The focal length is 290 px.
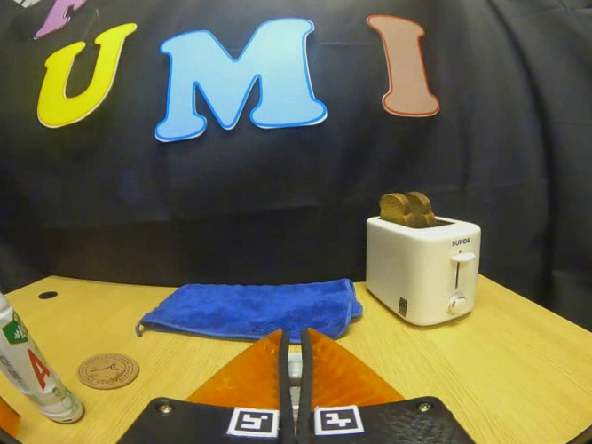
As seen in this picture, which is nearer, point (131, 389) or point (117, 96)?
point (131, 389)

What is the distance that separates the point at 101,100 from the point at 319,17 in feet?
1.882

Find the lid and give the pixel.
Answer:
(295, 368)

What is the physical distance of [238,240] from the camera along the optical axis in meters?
0.567

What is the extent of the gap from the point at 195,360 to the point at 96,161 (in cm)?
54.2

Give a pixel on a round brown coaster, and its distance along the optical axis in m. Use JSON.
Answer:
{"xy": [108, 369], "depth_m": 0.263}

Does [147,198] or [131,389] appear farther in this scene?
[147,198]

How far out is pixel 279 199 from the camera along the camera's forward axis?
0.555 metres

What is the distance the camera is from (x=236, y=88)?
517mm

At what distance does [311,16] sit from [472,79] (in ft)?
1.430

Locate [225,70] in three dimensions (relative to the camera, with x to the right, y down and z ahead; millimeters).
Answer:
(-150, -369, 509)

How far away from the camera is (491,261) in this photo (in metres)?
0.521

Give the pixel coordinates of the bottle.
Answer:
(14, 345)

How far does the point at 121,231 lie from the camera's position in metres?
0.559

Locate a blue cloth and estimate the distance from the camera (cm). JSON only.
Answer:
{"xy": [254, 308], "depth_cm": 42.3}

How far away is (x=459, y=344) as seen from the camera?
0.287m

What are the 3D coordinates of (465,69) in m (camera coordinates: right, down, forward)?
(0.440, -0.434, 0.519)

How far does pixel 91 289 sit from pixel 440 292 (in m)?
0.761

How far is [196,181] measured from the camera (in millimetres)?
543

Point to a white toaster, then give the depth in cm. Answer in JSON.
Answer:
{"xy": [422, 270], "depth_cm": 34.3}

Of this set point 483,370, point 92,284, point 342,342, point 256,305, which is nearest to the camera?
point 483,370

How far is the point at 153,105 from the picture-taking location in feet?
1.679
